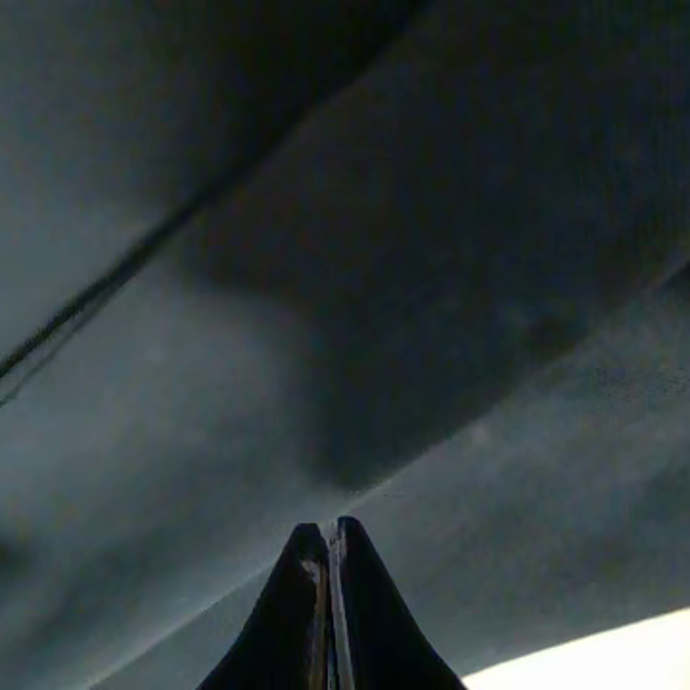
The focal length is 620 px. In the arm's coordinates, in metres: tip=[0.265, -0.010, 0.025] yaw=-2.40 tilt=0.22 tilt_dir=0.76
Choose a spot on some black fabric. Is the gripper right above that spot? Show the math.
Black fabric: pixel (370, 353)
Going straight down, the gripper lands at: (359, 451)
Gap right in the picture ≈ 0.002 m
Gap up in the picture ≈ 0.023 m
Picture right, in the arm's axes = (cos(yaw), sin(yaw)) = (cos(-2.40), sin(-2.40)) = (-0.737, -0.675)
Picture up, in the arm's axes = (-sin(yaw), cos(yaw)) = (0.675, -0.737)
Move = gap right × picture right + gap up × picture up = 0.002 × (-0.737, -0.675) + 0.023 × (0.675, -0.737) = (0.014, -0.018) m
Goal = tip + move = (0.265, -0.010) + (0.014, -0.018) = (0.279, -0.028) m
Distance to move = √(0.014² + (-0.018)²) = 0.023 m
Lined up (within 0.02 m)? 0.023 ≥ 0.02, so no
